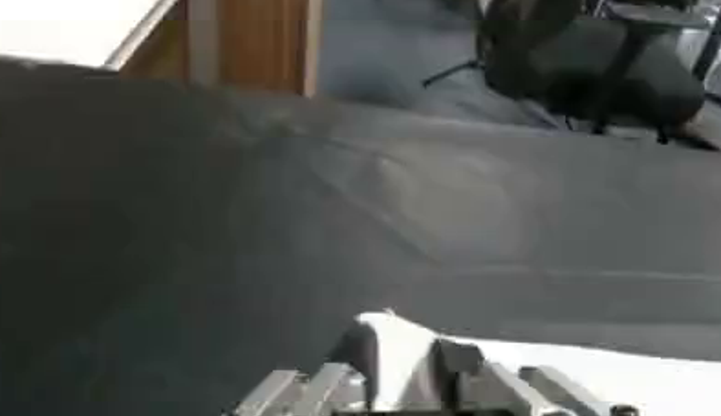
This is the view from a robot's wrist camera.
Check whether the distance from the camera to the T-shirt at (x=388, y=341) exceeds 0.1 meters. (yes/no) Yes
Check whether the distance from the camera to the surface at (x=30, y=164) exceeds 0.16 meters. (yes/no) Yes
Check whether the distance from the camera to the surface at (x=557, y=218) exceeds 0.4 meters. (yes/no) No
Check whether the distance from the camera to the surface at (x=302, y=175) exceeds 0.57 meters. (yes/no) No
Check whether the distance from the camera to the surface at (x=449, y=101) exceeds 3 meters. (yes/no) No
